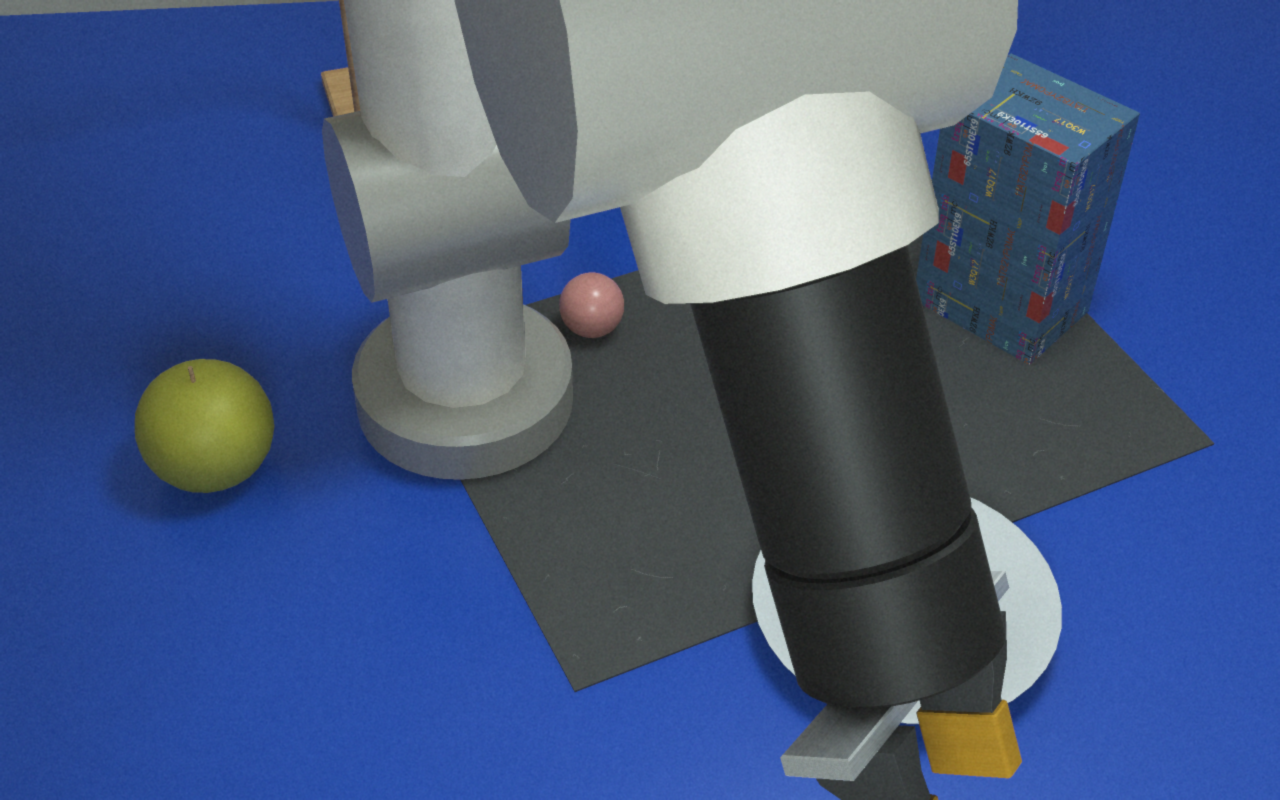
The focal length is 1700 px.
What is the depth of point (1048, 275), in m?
0.980
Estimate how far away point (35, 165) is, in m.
1.168
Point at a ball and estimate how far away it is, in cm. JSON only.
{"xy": [591, 305], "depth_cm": 101.8}
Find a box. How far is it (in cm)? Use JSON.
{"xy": [1024, 209], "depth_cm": 96.6}
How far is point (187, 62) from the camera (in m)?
1.256
